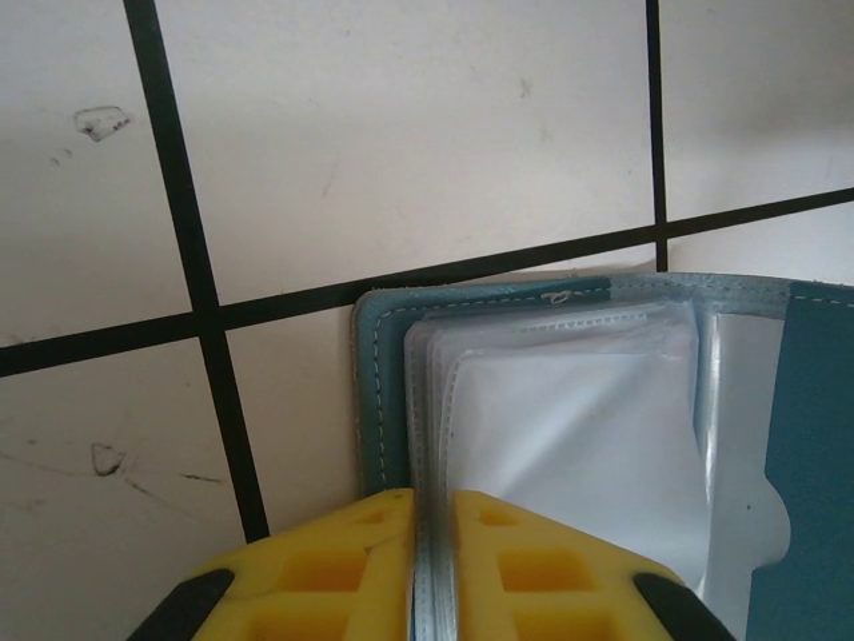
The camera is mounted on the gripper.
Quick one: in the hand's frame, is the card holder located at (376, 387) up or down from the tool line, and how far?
up by 21 mm
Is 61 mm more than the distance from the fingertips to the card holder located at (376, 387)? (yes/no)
yes
